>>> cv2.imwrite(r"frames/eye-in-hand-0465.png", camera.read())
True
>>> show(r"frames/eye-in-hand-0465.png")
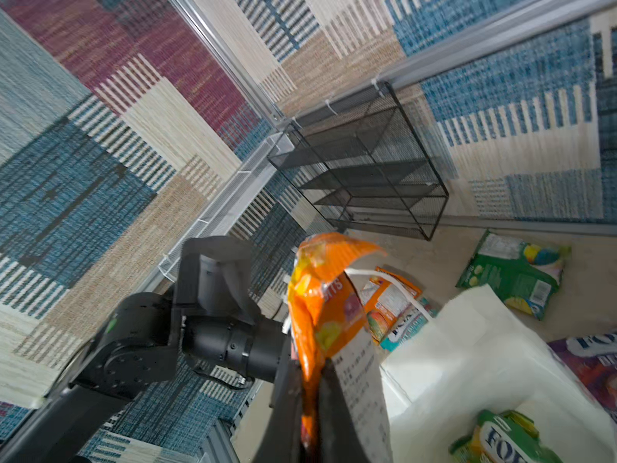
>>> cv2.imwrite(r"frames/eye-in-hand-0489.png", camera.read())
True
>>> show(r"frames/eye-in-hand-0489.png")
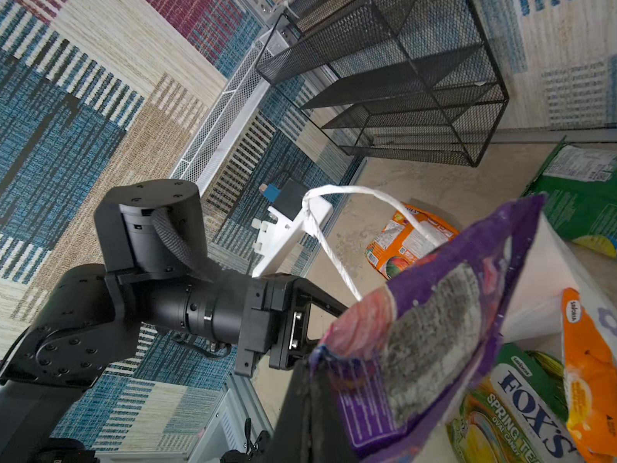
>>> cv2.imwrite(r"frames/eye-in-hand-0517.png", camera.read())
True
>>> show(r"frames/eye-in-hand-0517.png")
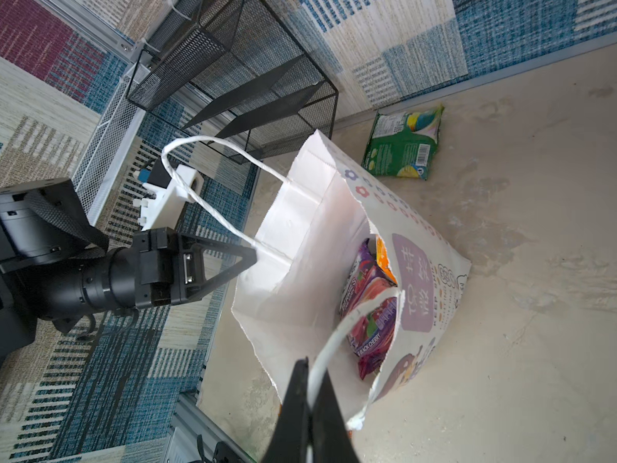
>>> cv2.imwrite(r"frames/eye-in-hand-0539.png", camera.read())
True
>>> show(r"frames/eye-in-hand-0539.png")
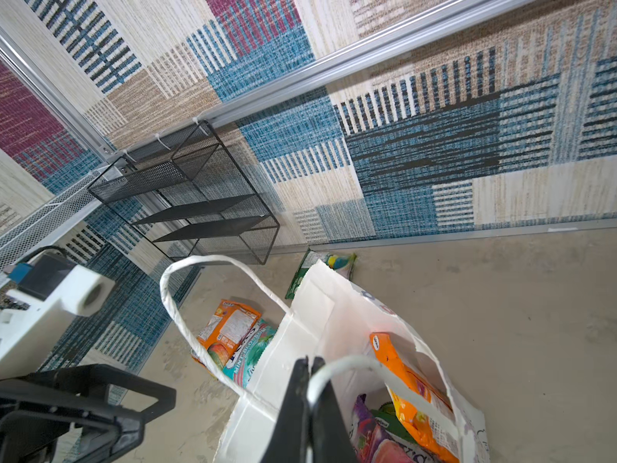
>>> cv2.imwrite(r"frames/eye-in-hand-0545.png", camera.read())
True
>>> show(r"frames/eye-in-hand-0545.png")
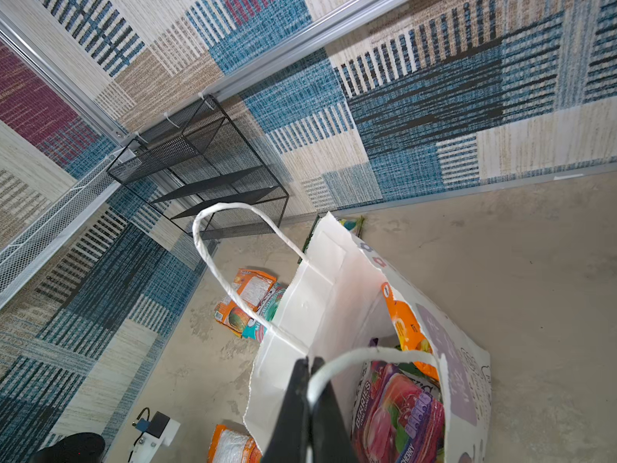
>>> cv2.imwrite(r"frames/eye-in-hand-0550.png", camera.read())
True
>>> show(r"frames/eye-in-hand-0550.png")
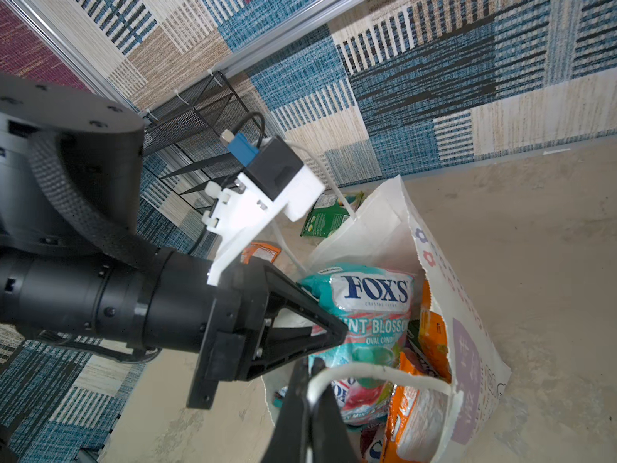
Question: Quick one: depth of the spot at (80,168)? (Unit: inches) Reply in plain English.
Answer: I'd estimate 4.2 in.

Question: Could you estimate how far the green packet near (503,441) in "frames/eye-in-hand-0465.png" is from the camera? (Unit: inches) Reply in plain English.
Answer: Maybe 12.4 in.

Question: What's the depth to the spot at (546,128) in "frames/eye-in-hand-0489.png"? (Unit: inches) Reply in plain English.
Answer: Looks like 17.8 in.

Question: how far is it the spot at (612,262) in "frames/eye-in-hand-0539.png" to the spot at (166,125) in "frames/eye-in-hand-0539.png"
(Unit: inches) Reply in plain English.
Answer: approx 34.3 in

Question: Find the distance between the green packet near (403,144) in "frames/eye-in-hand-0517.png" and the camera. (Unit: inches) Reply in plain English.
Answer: It's roughly 19.1 in from the lens.

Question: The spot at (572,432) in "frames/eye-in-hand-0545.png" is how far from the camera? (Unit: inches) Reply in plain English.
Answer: I'd estimate 11.6 in.

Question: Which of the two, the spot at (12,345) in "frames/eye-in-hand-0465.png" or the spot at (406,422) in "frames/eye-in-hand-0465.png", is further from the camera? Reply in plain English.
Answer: The spot at (12,345) in "frames/eye-in-hand-0465.png" is the farther one.

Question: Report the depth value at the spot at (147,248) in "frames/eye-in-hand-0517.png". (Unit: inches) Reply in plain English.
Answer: Around 9.3 in.

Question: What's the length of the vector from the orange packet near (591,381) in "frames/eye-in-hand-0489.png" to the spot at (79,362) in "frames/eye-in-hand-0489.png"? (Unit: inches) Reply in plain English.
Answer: Roughly 15.0 in in a straight line.

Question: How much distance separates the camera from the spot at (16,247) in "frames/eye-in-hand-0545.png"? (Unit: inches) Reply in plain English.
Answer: Approximately 21.6 in.

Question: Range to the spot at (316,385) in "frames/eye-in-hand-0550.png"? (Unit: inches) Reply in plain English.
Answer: Somewhere near 3.1 in.

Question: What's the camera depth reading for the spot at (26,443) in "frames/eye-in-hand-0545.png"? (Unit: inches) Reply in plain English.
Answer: The spot at (26,443) in "frames/eye-in-hand-0545.png" sits about 22.0 in away.

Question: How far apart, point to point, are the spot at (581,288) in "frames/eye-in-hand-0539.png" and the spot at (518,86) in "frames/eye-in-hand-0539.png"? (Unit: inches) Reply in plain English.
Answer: Looks like 11.8 in.

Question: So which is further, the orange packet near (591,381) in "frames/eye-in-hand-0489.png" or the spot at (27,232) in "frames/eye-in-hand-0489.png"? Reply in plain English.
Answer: The spot at (27,232) in "frames/eye-in-hand-0489.png" sits farther back.

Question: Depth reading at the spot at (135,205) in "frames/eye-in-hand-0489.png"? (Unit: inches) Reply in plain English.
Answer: Close to 6.9 in.

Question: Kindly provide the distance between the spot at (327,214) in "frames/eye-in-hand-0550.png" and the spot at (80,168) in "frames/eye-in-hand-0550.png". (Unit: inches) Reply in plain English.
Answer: That's roughly 22.3 in.

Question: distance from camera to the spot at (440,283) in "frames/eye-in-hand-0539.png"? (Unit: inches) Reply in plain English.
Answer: Maybe 19.5 in.

